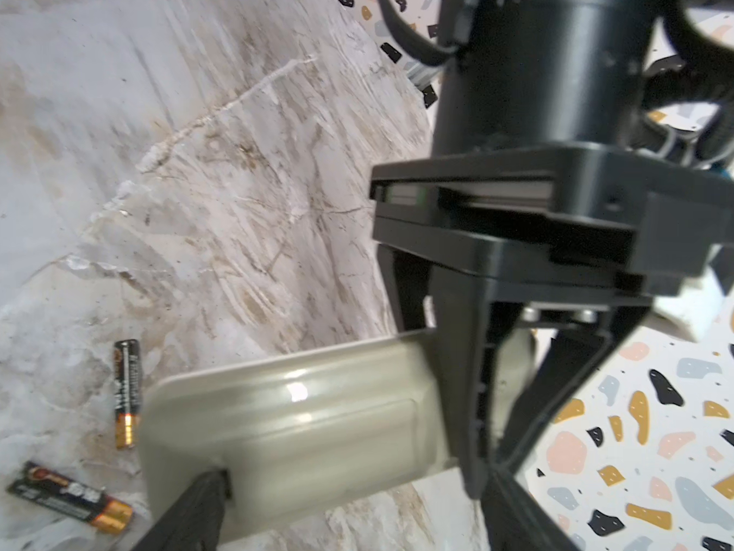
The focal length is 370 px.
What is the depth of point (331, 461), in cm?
10.2
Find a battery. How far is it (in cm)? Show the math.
Position in the image: (43, 487)
Endpoints: (20, 476), (127, 522)
Size in the image = √((127 − 20)² + (522 − 476)²) = 116 px
Actual size ≈ 4.1 cm
Depth = focal length × actual size ÷ size in the image = 370 × 4.1 ÷ 116 = 13.1 cm
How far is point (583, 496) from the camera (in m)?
0.54
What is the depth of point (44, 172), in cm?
17.0
